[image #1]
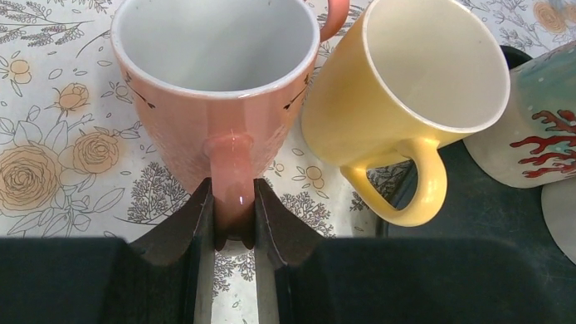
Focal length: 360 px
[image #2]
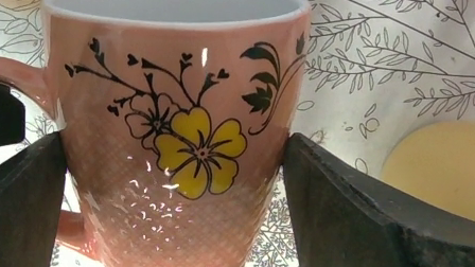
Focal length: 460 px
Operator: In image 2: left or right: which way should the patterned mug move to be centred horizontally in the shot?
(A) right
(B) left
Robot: (A) right
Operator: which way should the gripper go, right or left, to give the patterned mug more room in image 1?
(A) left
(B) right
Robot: (A) left
